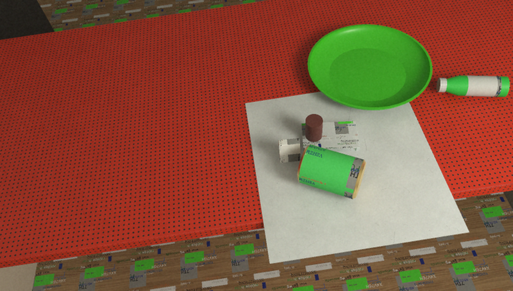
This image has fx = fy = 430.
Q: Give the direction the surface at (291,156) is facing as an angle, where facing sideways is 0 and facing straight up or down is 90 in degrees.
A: 0
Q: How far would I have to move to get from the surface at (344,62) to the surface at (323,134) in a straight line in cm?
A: 22
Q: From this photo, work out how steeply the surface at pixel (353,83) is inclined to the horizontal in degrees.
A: 0
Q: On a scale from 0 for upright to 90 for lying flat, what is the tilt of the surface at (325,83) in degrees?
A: 66
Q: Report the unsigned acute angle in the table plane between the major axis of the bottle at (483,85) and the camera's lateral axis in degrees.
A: 7
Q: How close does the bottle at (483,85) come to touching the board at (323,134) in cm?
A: 19
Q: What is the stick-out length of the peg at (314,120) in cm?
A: 5
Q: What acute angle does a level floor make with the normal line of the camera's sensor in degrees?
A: 53
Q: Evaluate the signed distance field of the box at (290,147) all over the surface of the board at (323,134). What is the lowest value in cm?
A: 1
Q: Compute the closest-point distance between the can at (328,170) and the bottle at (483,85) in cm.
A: 26
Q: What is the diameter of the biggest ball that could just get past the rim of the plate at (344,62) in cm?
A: 26
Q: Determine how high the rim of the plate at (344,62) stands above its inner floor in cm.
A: 3
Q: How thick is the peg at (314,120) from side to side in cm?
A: 3
